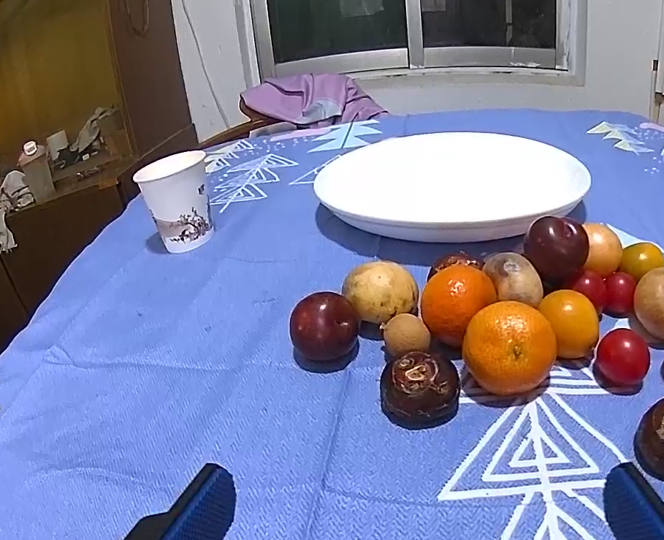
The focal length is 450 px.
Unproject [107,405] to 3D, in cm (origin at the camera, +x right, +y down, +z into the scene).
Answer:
(-14.8, 7.9, 25.4)

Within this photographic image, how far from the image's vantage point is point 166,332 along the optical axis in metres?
0.312

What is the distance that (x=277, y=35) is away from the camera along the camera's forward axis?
1526 millimetres

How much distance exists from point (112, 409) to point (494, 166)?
0.428 metres

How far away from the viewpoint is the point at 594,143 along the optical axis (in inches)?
21.50

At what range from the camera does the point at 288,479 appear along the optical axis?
190 mm

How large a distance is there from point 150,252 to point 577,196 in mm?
398

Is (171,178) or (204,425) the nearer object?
(204,425)

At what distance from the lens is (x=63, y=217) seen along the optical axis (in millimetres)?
1124

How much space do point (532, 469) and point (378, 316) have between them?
0.123 m

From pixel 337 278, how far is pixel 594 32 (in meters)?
1.500

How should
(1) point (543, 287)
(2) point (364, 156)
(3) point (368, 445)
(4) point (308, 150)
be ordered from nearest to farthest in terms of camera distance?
(3) point (368, 445), (1) point (543, 287), (2) point (364, 156), (4) point (308, 150)

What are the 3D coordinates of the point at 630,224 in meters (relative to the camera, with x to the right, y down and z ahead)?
(0.268, -0.052, 0.346)

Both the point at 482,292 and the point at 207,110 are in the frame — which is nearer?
the point at 482,292

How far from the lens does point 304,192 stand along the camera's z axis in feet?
1.654

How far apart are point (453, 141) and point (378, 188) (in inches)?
4.83

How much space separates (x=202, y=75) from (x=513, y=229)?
1464 mm

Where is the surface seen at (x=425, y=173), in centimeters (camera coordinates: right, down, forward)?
(9.9, -10.7, 47.9)

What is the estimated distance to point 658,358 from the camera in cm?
20.8

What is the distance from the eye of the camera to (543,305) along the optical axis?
0.224 metres

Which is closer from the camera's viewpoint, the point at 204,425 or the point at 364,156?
the point at 204,425

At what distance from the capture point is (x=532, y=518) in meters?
0.147

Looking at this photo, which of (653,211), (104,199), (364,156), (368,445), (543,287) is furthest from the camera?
(104,199)
